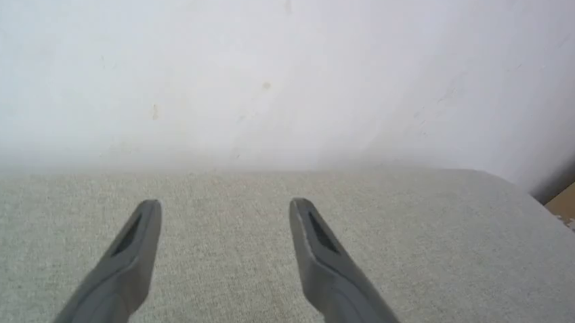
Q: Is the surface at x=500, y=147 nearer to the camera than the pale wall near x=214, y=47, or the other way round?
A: pale wall near x=214, y=47
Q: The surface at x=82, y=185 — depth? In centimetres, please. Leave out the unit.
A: 24.6
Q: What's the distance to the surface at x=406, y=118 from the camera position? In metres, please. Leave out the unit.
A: 0.542
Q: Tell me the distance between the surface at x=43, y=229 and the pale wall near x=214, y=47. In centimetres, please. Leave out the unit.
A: 23.2
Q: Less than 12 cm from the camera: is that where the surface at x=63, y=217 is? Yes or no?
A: no
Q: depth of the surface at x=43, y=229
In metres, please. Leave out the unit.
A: 0.201
